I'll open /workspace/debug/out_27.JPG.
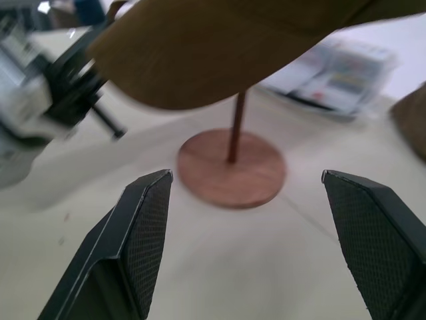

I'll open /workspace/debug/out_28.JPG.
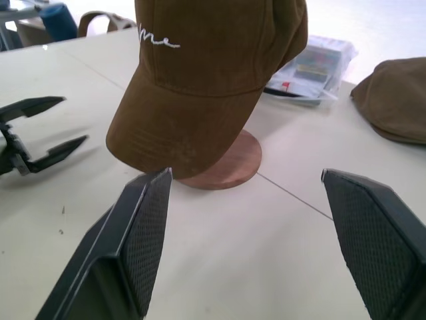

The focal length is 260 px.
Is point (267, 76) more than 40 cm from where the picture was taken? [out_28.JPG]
No.
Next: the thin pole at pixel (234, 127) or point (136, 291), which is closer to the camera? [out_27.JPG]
Point (136, 291).
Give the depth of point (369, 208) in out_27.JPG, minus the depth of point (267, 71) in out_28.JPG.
-17.3 cm.
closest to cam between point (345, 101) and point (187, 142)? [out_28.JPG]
Point (187, 142).
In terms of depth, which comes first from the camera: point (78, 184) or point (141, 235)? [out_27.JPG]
Point (141, 235).
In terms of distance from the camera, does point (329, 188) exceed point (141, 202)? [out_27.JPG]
Yes.
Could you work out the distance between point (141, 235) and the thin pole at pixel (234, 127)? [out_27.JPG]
27.3 cm.
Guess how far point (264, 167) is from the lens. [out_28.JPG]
37.5 cm.
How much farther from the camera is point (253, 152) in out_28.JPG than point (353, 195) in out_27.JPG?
31.0 cm.
